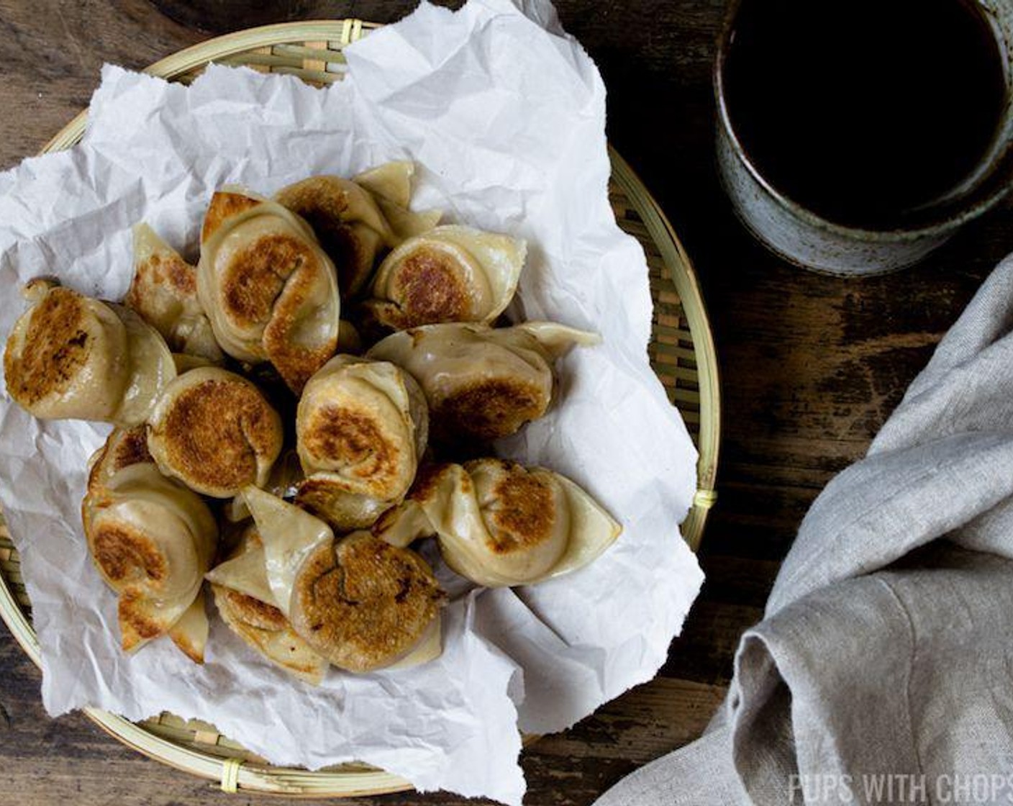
Q: Estimate the pleated dumpling wrapper @ (501,521)'s real width, not how big it looks in the image. Measure in cm.
A: ~3.9 centimeters.
Q: Figure out the length of the pleated dumpling wrapper @ (501,521). Measure in cm.
A: ~7.3 centimeters.
